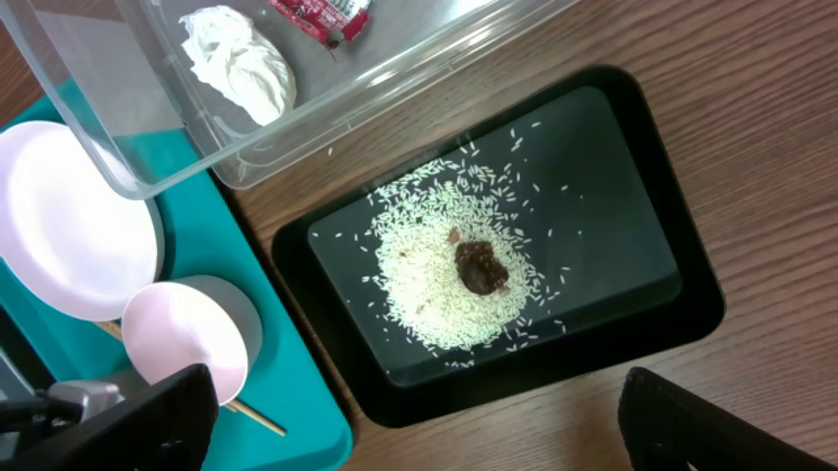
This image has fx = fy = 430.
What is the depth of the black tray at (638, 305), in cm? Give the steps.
Actual size ≈ 28.3 cm
Opposite edges: (333, 358), (677, 186)
Size in pixels = √((677 - 333)² + (358 - 186)²) = 385 px
Depth = focal length × actual size / size in pixels = 430 × 28.3 / 385 = 31.6 cm
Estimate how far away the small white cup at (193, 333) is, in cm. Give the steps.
Actual size ≈ 12.0 cm
Opposite edges: (124, 312), (257, 352)
Size in pixels = √((257 - 124)² + (352 - 312)²) = 139 px
Depth = focal length × actual size / size in pixels = 430 × 12.0 / 139 = 37.1 cm
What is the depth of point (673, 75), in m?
0.266
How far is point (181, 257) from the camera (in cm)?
38.9
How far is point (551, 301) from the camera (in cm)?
32.3
